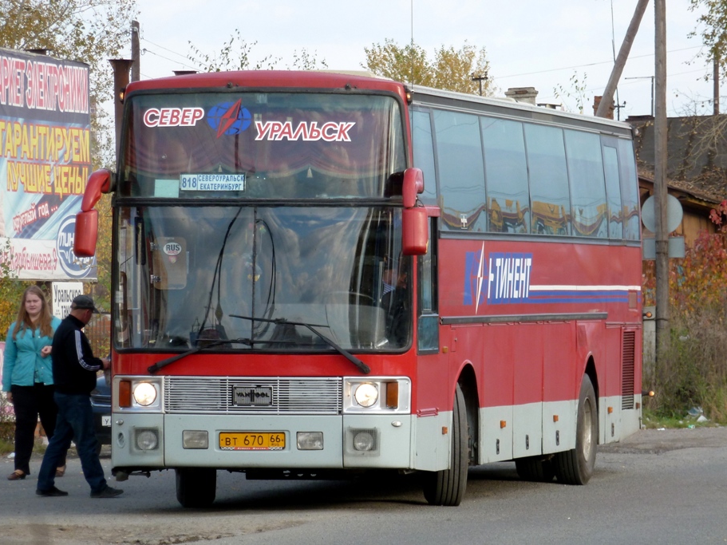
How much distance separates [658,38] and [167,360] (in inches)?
591

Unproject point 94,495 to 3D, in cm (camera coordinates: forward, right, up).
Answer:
(1276, -241, -200)

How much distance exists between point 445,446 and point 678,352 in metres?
13.4

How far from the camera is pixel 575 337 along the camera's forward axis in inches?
580

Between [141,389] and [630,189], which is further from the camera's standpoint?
[630,189]

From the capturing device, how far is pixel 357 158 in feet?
36.1

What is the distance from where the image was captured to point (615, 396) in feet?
53.2

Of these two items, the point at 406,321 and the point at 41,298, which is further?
the point at 41,298

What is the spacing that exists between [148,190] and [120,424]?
1823mm

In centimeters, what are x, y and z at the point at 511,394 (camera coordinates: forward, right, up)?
(1320, 136, -113)

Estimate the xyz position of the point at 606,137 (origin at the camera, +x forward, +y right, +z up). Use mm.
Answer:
(16018, 2718, 1511)

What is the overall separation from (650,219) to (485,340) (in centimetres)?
1164

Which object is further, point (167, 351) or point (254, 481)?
point (254, 481)

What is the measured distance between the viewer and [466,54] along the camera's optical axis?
68.5 meters

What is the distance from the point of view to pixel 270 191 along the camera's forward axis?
1096 centimetres

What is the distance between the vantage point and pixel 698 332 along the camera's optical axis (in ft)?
80.4

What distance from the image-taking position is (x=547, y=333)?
1402 centimetres

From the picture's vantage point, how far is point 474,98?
1297 cm

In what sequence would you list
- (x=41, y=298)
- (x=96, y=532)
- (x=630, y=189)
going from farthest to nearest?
(x=630, y=189)
(x=41, y=298)
(x=96, y=532)

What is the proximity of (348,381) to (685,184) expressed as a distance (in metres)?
37.0

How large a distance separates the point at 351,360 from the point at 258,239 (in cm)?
118

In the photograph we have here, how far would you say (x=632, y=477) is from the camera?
604 inches

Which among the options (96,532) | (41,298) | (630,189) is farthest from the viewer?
(630,189)
